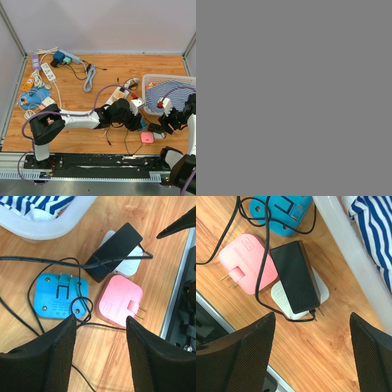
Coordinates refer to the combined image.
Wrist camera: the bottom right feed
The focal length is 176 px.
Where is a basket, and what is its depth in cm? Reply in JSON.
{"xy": [347, 247], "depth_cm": 12.4}
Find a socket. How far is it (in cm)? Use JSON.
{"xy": [280, 297], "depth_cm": 22.4}
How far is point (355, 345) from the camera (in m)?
0.125
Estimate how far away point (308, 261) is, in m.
0.200
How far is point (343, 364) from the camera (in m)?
0.274
